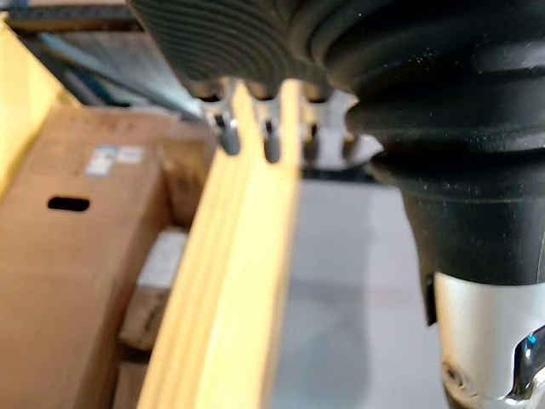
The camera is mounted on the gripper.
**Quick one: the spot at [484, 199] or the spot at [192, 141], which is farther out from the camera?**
the spot at [192, 141]

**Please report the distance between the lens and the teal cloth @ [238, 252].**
The camera can't see the teal cloth from here.

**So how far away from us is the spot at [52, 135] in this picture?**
51.6 cm

